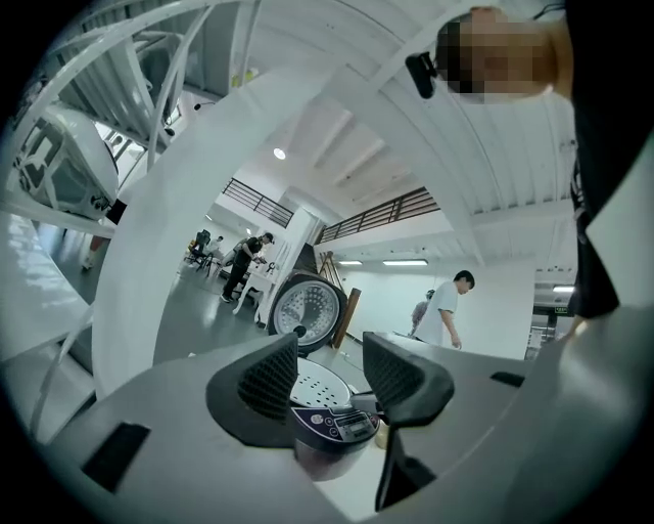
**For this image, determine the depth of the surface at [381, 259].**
around 458.9 cm

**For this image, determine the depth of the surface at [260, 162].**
around 600.5 cm

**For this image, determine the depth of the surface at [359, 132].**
around 452.7 cm

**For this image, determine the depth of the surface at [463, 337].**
around 203.7 cm

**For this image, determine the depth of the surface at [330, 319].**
around 53.7 cm

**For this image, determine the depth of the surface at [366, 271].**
around 510.4 cm

